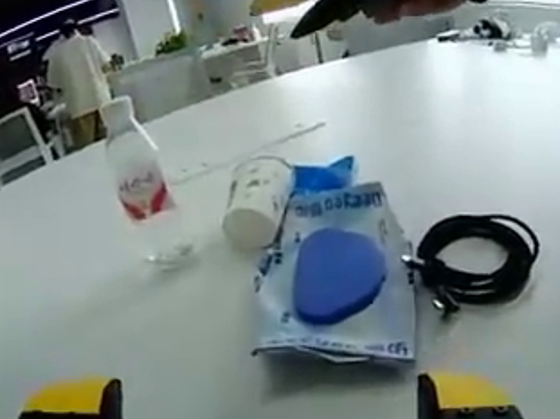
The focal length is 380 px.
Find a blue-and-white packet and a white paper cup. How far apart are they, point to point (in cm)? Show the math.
Blue-and-white packet: pixel (379, 333), depth ≈ 24.3 cm
White paper cup: pixel (263, 180), depth ≈ 36.9 cm
Gap in the image plane ≈ 13.9 cm
Depth gap = 36.9 - 24.3 = 12.6 cm
Straight-line distance = sqrt(gap in the image plane^2 + depth gap^2) = sqrt(13.9^2 + 12.6^2) = 18.8 cm
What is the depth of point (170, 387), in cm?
24.8
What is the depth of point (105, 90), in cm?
255.6
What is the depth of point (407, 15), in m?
0.26
